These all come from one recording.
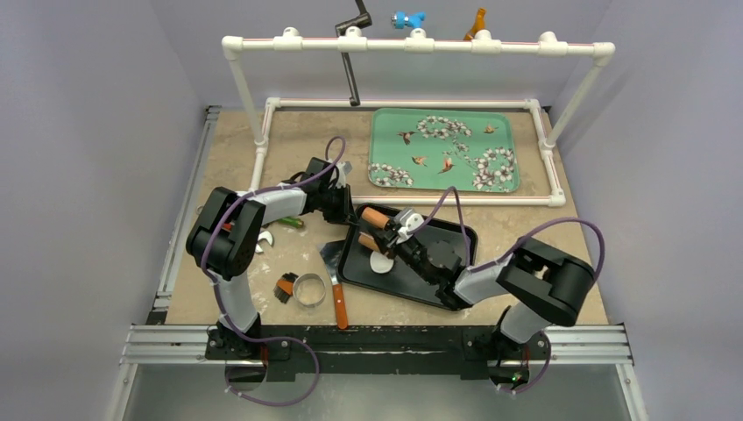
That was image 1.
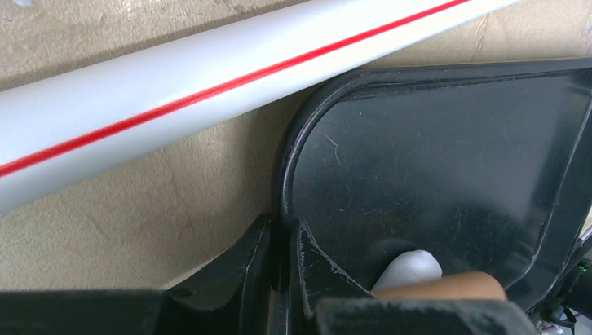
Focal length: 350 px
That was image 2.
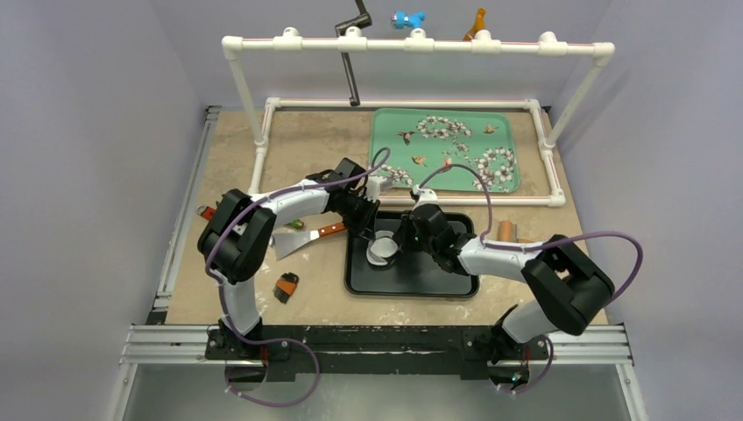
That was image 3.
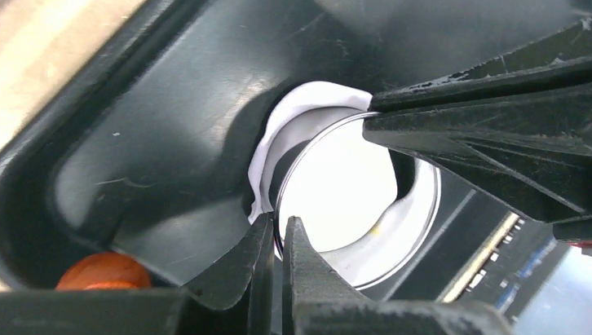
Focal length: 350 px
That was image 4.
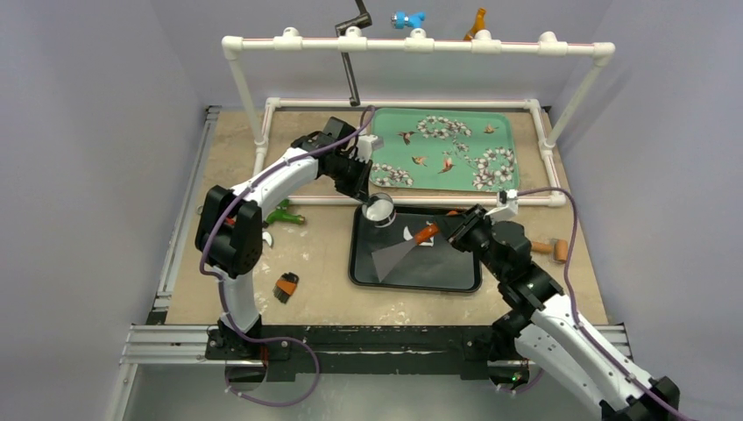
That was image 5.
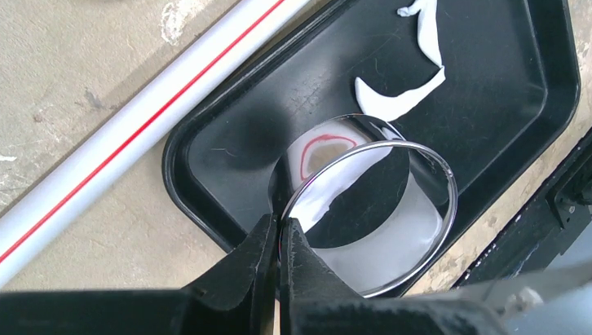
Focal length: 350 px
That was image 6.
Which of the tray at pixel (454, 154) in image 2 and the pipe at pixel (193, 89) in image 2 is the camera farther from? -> the tray
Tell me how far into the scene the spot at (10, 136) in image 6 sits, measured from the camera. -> 18.0 centimetres
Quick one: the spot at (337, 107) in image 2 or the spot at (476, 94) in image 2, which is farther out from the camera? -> the spot at (476, 94) in image 2
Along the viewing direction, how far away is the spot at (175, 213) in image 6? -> 22.9 centimetres
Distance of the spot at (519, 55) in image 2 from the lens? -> 21.2 centimetres
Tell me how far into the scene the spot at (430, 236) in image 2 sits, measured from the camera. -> 22.5 centimetres
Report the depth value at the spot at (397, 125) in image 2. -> 17.2 centimetres
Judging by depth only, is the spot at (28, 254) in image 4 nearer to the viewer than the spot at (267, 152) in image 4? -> yep
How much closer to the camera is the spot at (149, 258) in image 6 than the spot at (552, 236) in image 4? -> 10.8 centimetres
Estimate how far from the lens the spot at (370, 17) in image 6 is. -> 24.5 centimetres
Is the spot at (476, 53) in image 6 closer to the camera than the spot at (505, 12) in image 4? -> nope
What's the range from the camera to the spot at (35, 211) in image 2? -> 10.3 centimetres
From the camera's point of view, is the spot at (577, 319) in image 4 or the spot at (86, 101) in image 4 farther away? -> the spot at (577, 319) in image 4
